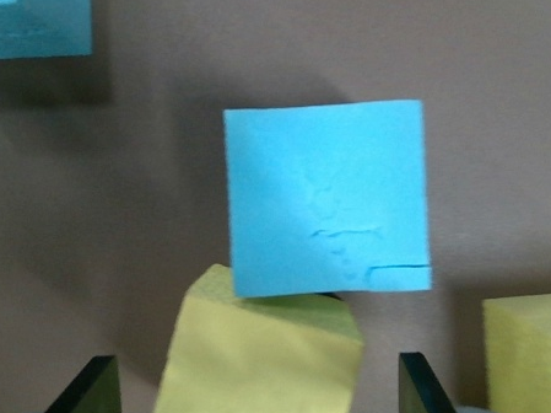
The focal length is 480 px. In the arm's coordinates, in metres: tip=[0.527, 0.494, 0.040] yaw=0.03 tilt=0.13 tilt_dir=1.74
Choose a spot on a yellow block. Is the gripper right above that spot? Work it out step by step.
Yellow block: pixel (254, 403)
Spot straight below the gripper: (259, 360)
Error right in the image ≈ 0.000 m
Error up in the image ≈ -0.008 m
Image right, in the arm's axes = (cos(yaw), sin(yaw)) = (cos(0.03), sin(0.03)) = (1.000, 0.030)
Image up, in the arm's axes = (-sin(yaw), cos(yaw)) = (-0.030, 1.000)
Move = error right × image right + error up × image up = 0.000 × (1.000, 0.030) + (-0.008) × (-0.030, 1.000) = (0.000, -0.008) m
New position = tip + move = (0.527, 0.494) + (0.000, -0.008) = (0.527, 0.486) m
Distance to move = √(0.000² + (-0.008)²) = 0.008 m
Lined up (within 0.02 m)? 0.008 < 0.02, so yes
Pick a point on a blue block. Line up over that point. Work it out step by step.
Blue block: pixel (328, 204)
Spot straight below the gripper: (259, 360)
Error right in the image ≈ 0.024 m
Error up in the image ≈ 0.053 m
Image right, in the arm's axes = (cos(yaw), sin(yaw)) = (cos(0.03), sin(0.03)) = (1.000, 0.030)
Image up, in the arm's axes = (-sin(yaw), cos(yaw)) = (-0.030, 1.000)
Move = error right × image right + error up × image up = 0.024 × (1.000, 0.030) + 0.053 × (-0.030, 1.000) = (0.022, 0.054) m
New position = tip + move = (0.527, 0.494) + (0.022, 0.054) = (0.549, 0.548) m
Distance to move = √(0.022² + 0.054²) = 0.058 m
Lined up to begin with (within 0.02 m)? 0.058 ≥ 0.02, so no
